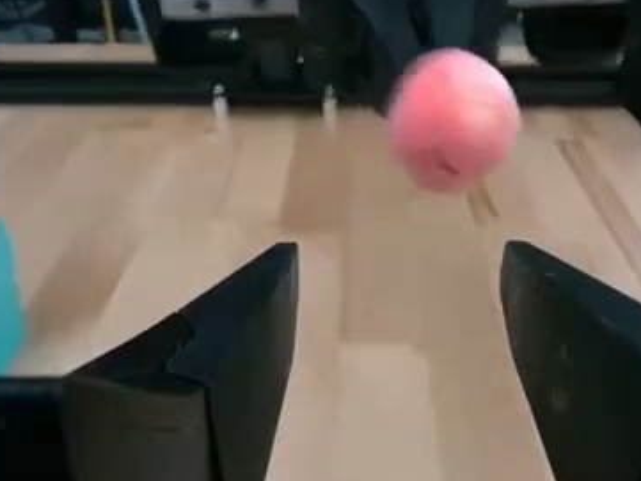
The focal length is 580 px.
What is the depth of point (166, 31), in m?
0.20
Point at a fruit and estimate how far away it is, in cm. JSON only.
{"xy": [453, 118], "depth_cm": 13.0}
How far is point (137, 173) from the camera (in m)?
0.47
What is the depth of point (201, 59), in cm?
22.1
